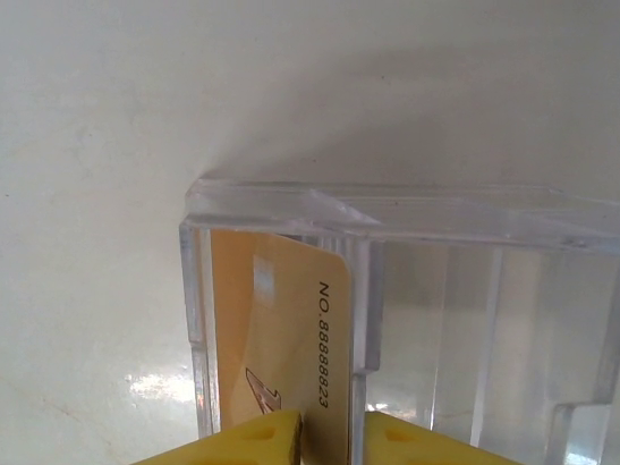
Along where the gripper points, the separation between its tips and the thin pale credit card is 1 cm.
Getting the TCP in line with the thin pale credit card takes 1 cm left and 3 cm up.
